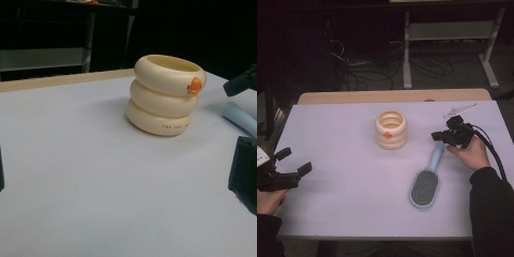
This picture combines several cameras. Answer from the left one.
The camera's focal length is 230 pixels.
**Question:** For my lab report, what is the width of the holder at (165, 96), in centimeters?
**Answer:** 9.9

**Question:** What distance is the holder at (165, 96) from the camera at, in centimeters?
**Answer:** 31.5

